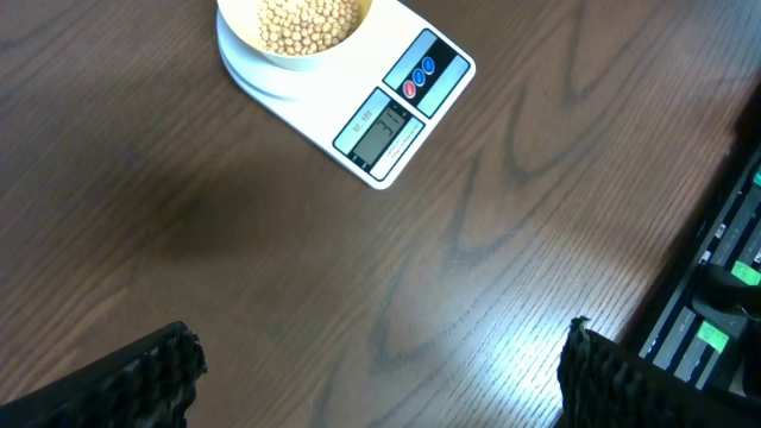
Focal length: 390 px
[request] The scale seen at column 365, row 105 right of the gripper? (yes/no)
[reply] No.
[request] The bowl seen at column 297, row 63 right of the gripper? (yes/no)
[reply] No.
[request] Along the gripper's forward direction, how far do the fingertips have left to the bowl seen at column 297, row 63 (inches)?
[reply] 9.6 in.
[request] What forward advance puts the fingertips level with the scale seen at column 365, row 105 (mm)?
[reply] 279 mm.
